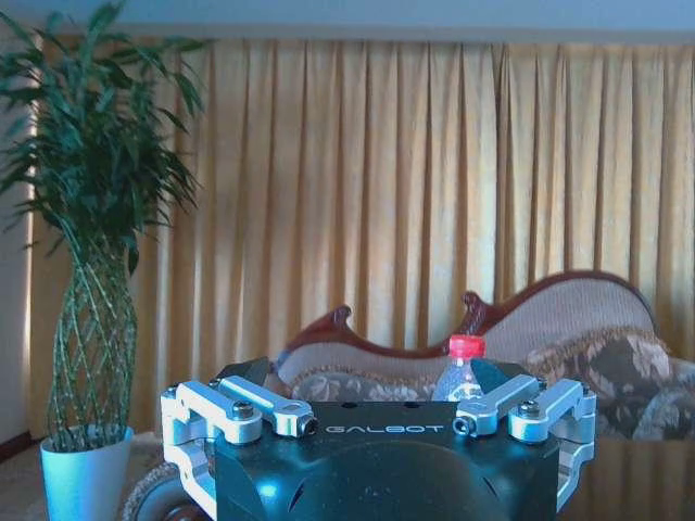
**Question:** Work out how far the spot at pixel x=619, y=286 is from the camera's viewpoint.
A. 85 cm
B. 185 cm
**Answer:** B

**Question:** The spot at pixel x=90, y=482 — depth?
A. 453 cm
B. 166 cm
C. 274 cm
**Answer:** B

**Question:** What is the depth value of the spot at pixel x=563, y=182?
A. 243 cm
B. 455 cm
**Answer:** A

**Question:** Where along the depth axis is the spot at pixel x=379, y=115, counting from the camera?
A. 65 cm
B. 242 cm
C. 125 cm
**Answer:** B

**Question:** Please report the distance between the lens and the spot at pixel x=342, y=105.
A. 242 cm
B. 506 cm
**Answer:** A

